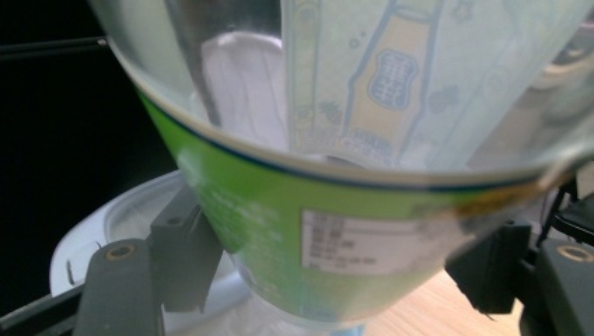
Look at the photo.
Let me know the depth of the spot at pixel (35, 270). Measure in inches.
41.0
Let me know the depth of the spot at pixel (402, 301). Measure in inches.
17.3
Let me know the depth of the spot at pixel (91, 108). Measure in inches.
40.1
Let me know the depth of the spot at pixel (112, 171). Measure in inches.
43.7
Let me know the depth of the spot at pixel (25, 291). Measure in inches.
41.1
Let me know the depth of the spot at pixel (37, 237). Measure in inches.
40.1
